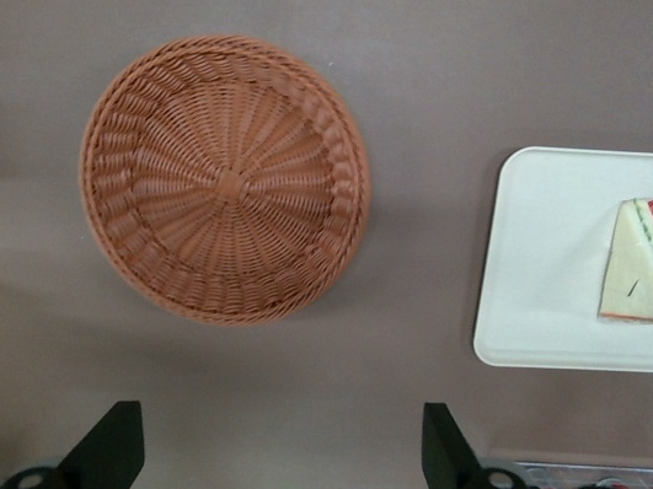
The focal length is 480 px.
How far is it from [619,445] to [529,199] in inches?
14.58

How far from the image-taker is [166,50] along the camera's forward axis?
447 millimetres

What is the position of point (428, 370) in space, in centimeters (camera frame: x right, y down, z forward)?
(12.9, 15.9, 59.9)

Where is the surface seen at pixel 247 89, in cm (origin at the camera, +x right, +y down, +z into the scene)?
(-8.1, -16.0, 49.5)

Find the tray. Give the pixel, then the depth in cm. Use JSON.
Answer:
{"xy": [546, 252], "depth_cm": 55.5}

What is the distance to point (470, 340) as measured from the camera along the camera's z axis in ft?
1.930

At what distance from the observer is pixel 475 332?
22.84 inches

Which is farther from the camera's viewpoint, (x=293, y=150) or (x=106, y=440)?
(x=293, y=150)

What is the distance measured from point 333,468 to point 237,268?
314 millimetres

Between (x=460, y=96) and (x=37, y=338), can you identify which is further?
(x=37, y=338)

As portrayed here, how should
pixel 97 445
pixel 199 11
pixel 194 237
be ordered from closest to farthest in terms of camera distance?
pixel 97 445
pixel 199 11
pixel 194 237

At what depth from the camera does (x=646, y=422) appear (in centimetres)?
62.0

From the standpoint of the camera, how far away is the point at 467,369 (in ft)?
1.965

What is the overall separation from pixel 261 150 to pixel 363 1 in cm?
18.1

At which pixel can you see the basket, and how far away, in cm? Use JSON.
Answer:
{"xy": [226, 176], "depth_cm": 52.0}

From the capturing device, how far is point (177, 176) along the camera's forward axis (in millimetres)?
521

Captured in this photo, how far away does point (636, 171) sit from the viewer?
0.530 meters

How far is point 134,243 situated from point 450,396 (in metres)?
0.429

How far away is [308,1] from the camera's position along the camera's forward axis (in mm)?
485
